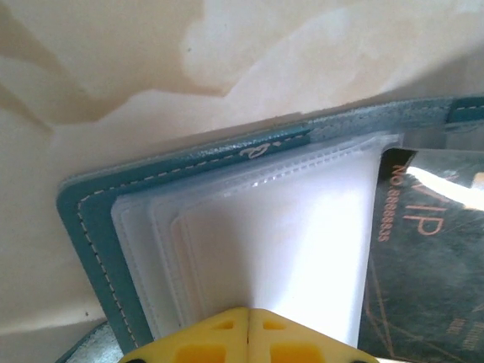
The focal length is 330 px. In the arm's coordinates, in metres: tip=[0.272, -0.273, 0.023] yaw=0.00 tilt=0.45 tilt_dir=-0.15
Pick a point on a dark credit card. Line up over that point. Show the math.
Dark credit card: pixel (440, 278)
Spot straight below the gripper: (232, 299)
Error right in the image ≈ 0.059 m
Error up in the image ≈ 0.007 m
Image right, in the arm's axes = (cos(yaw), sin(yaw)) = (cos(0.00), sin(0.00)) = (1.000, 0.000)
Image up, in the arm's axes = (-sin(yaw), cos(yaw)) = (0.000, 1.000)
Move = error right × image right + error up × image up = 0.059 × (1.000, 0.000) + 0.007 × (0.000, 1.000) = (0.059, 0.007) m
Goal = tip + move = (0.272, -0.273) + (0.059, 0.007) = (0.331, -0.266) m
Distance to move = √(0.059² + 0.007²) = 0.059 m
Lined up before the move (within 0.02 m)? 0.059 ≥ 0.02, so no
